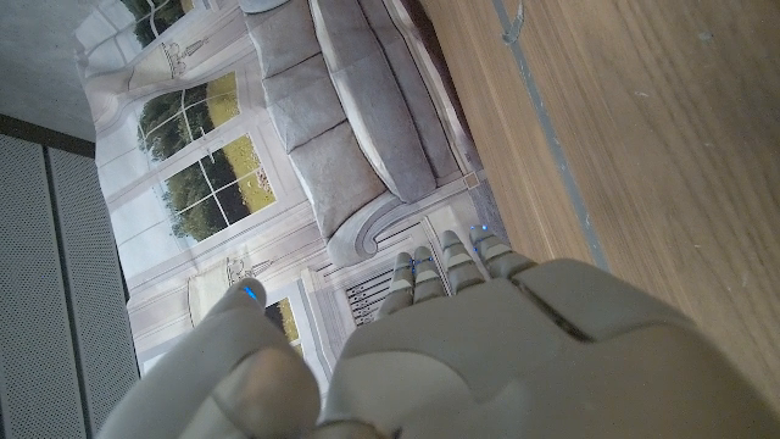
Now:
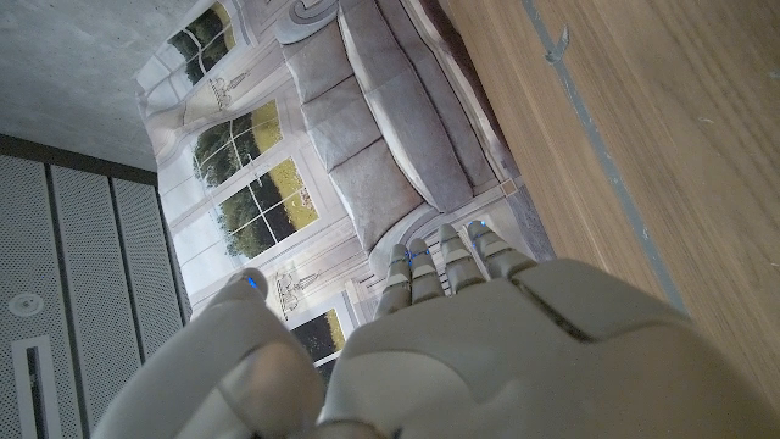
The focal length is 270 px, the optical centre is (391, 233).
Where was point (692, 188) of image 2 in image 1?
[628, 169]
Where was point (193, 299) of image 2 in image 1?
[131, 283]
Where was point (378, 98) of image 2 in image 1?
[344, 79]
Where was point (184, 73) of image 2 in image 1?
[133, 34]
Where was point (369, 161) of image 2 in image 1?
[332, 144]
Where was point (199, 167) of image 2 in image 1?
[144, 138]
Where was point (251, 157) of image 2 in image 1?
[204, 131]
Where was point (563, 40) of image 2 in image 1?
[519, 18]
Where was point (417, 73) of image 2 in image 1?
[386, 57]
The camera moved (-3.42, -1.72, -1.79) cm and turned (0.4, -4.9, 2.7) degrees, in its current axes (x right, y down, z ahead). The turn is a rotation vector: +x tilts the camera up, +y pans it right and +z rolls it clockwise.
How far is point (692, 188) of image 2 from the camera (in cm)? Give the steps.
Match in image 1: (628, 169)
Lens distortion: small
Corrected for the turn = (628, 169) rotated by (-0.4, 4.9, -2.7) degrees = (668, 153)
Disparity in y = 153 − 188 = -35 px
Pixels from centre = 153 − 233 = -80 px
Depth = (focal length × move down − pixels from centre × move ahead) / disparity = (270 × (-1.72) − (-80) × (-1.79)) / (-35) = (-464.4 − 143.2) / (-35) = -607.6 / (-35) = 17.4 cm
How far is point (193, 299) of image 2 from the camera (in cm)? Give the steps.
Match in image 1: (131, 283)
Lens distortion: small
Corrected for the turn = (131, 283) rotated by (-0.4, 4.9, -2.7) degrees = (174, 292)
Disparity in x = 174 − 193 = -19 px
Pixels from centre = 174 − 391 = -217 px
Depth = (focal length × move right − pixels from centre × move ahead) / disparity = (270 × (-3.42) − (-217) × (-1.79)) / (-19) = (-923.4 − 388.43) / (-19) = -1311.83 / (-19) = 69.0 cm
